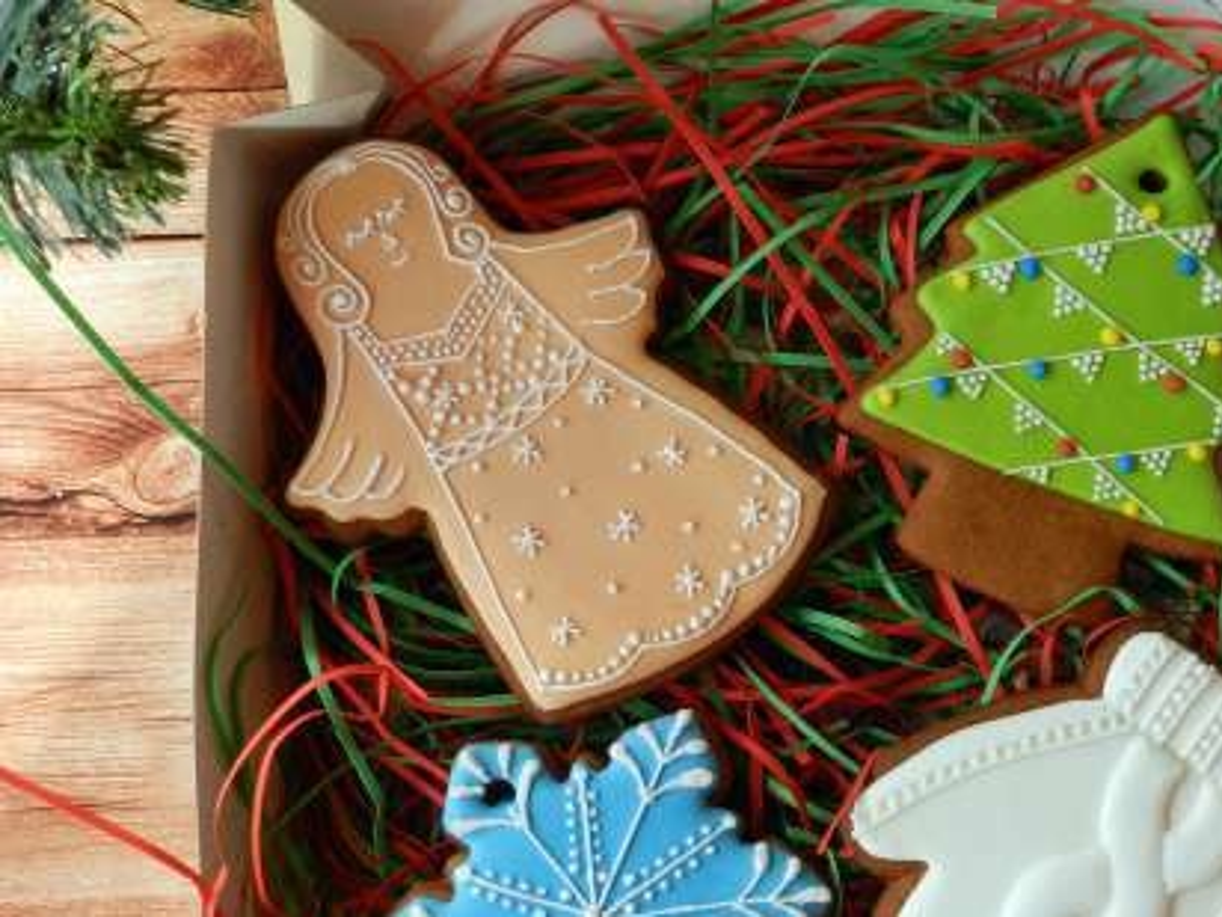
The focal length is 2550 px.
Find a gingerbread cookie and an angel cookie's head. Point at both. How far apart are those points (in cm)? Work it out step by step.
Gingerbread cookie: at (529, 428), depth ~ 44.2 cm
Angel cookie's head: at (381, 238), depth ~ 44.5 cm
Difference in the image plane ~ 4.2 cm
Depth difference = 44.5 - 44.2 = 0.3 cm
Distance = sqrt(difference in the image plane**2 + depth difference**2) = sqrt(4.2**2 + 0.3**2) = 4.2 cm
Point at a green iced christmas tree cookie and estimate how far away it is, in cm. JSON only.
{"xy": [1084, 345], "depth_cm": 44.5}
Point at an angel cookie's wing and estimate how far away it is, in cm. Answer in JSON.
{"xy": [591, 274], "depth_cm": 44.6}
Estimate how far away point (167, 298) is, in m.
0.493
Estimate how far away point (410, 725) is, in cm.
45.8
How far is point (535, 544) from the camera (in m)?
0.438
